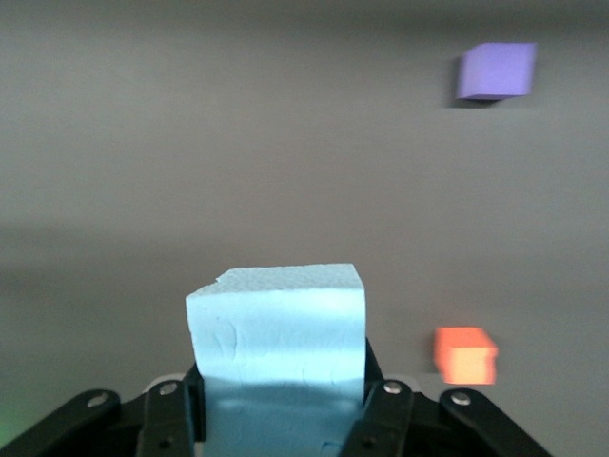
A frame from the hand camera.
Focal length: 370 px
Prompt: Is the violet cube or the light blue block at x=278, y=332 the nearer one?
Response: light blue block

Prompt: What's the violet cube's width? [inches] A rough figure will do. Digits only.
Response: 3

